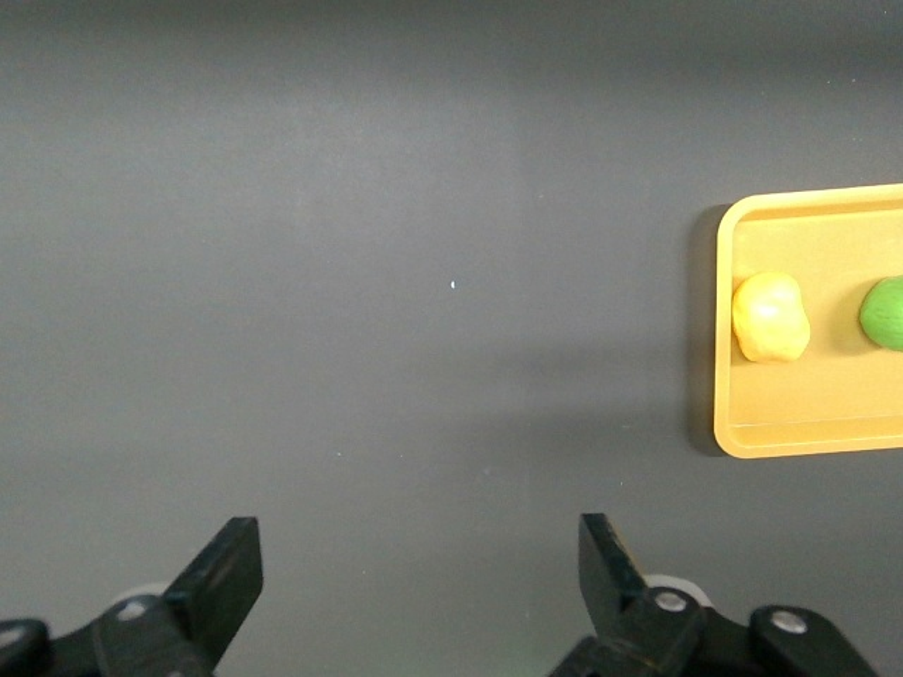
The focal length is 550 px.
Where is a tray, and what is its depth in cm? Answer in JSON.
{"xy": [833, 401], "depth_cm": 57.3}
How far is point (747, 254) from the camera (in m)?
0.54
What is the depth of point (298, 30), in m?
0.51
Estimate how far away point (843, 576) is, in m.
0.62
